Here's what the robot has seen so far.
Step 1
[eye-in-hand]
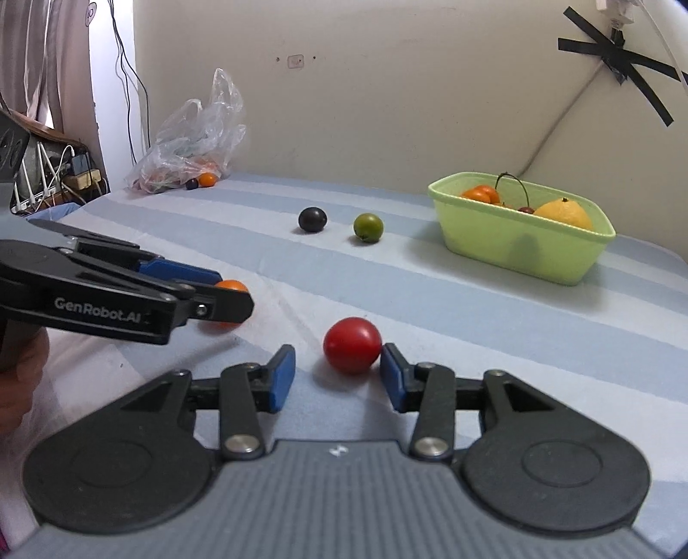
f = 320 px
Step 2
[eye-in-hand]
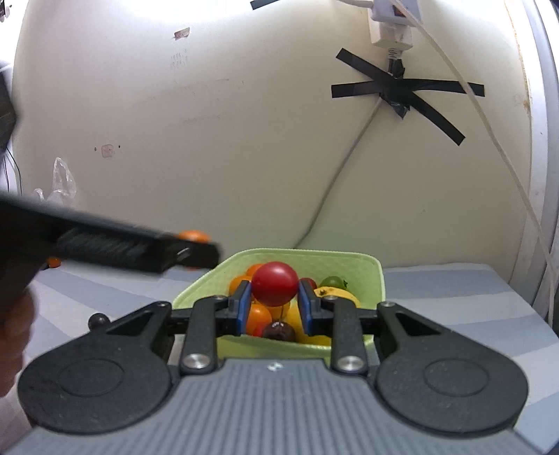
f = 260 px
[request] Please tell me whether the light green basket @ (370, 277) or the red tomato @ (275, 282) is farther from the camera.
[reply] The light green basket
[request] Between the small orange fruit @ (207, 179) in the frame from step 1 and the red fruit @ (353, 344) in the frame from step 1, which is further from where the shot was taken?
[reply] The small orange fruit
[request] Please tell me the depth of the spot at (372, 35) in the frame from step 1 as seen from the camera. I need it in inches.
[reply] 14.5 inches
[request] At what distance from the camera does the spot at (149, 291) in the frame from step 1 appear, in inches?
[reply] 4.4 inches
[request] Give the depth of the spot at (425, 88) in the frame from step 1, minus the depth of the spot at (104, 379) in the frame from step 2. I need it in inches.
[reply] 13.2 inches
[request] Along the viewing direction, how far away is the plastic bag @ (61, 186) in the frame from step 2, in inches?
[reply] 17.0 inches
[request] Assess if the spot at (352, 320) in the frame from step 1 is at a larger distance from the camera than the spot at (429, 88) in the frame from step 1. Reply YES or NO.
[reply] NO
